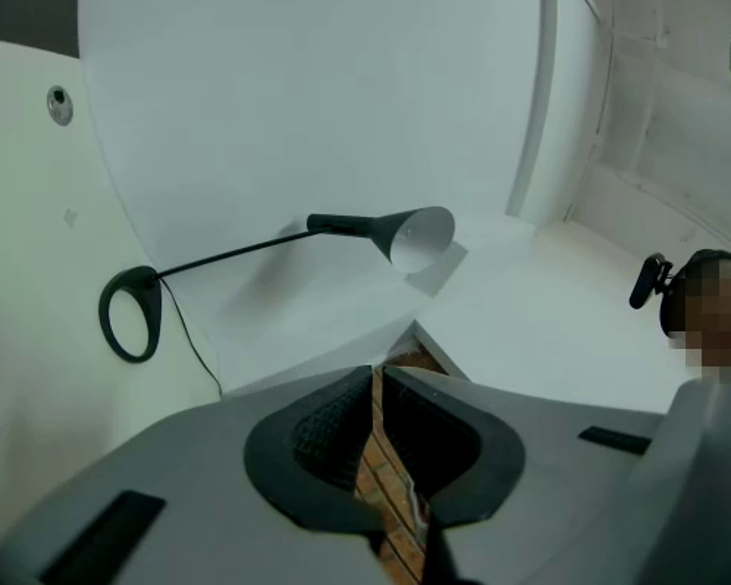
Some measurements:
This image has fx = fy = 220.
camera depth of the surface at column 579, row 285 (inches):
30.9
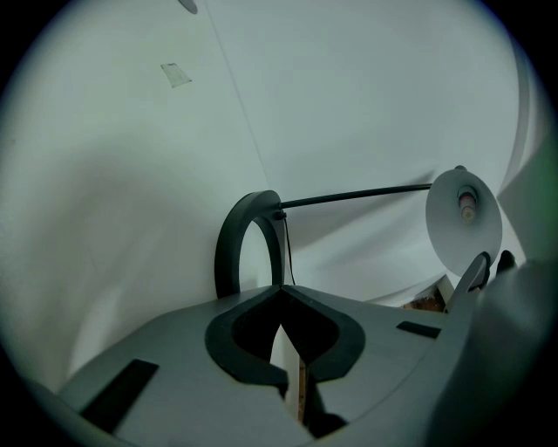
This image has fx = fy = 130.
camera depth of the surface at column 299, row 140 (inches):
8.2
